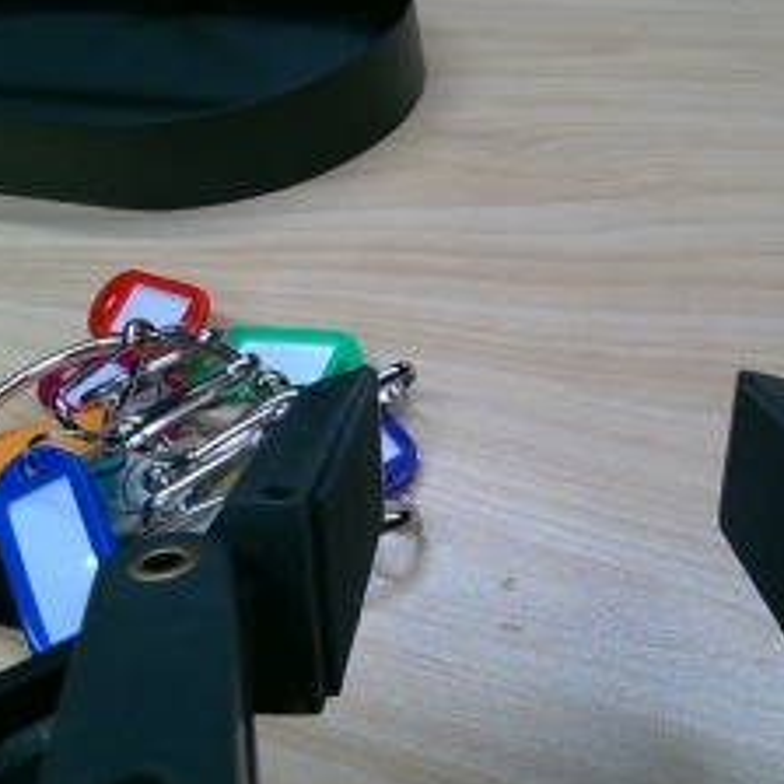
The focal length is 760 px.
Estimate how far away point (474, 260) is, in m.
0.214
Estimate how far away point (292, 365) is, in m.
0.180
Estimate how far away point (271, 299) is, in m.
0.210
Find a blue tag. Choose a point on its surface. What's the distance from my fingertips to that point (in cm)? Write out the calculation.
Where the fingertips would meet: pixel (552, 446), depth: about 11.2 cm
Blue tag: pixel (47, 509), depth: about 14.0 cm
Ahead = object depth - fingertip depth = 14.0 - 11.2 = 2.8 cm
Right of the fingertips: about -9.1 cm
Down from the fingertips: about 1.3 cm
Total distance = sqrt(ahead^2 + right^2 + down^2) = sqrt(2.8^2 + (-9.1)^2 + 1.3^2) = 9.6 cm
